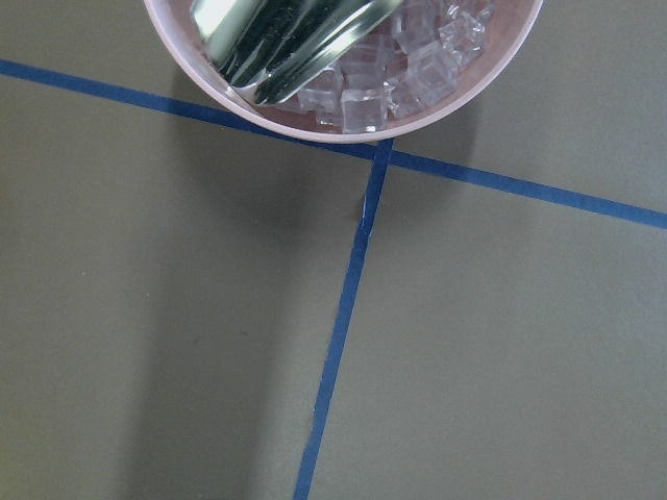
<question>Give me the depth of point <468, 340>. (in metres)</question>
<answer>0.329 m.</answer>
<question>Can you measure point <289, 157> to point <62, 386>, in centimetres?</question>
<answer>22.2 cm.</answer>
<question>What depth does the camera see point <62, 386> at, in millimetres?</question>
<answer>332 mm.</answer>
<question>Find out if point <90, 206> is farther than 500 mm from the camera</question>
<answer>No.</answer>
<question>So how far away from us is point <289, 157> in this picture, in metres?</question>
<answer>0.327 m.</answer>
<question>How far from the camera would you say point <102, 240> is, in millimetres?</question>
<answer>329 mm.</answer>
